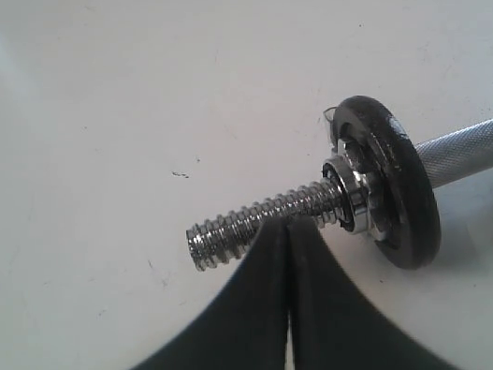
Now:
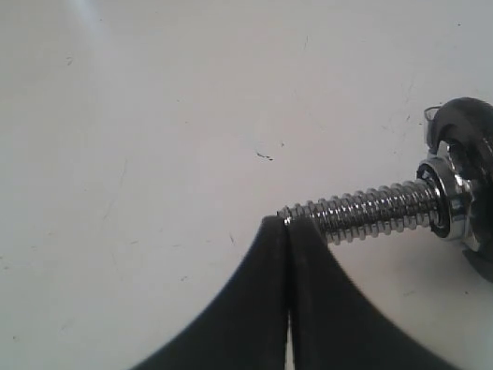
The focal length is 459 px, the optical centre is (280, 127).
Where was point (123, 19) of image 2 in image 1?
[23, 47]
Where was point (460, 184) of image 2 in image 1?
[358, 179]
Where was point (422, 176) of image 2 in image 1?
[327, 175]
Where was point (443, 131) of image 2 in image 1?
[343, 130]
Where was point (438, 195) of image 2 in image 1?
[340, 192]
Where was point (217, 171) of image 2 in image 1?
[132, 196]
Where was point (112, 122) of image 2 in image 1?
[16, 157]
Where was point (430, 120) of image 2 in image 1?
[330, 120]
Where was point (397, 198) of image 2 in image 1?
[303, 200]
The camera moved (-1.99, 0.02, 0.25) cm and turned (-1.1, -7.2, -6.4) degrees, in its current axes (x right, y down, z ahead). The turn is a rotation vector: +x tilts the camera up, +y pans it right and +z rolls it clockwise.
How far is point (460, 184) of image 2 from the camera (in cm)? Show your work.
Match in image 1: (358, 179)
Lens distortion: small
With the camera's turn undone = (358, 179) rotated by (1.1, 7.2, 6.4) degrees = (413, 183)
Parallax in x = 413 − 460 = -47 px
Pixels from centre = 413 − 280 = 133 px
Depth = (focal length × move right − pixels from centre × move ahead) ÷ parallax = (459 × (-1.99) − 133 × 0.25) ÷ (-47) = (-913.41 − 33.25) ÷ (-47) = -946.66 ÷ (-47) = 20.1 cm
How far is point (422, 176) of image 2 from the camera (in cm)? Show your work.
Match in image 1: (327, 175)
Lens distortion: small
With the camera's turn undone = (327, 175) rotated by (1.1, 7.2, 6.4) degrees = (381, 175)
Parallax in x = 381 − 422 = -41 px
Pixels from centre = 381 − 280 = 101 px
Depth = (focal length × move right − pixels from centre × move ahead) ÷ parallax = (459 × (-1.99) − 101 × 0.25) ÷ (-41) = (-913.41 − 25.25) ÷ (-41) = -938.66 ÷ (-41) = 22.9 cm
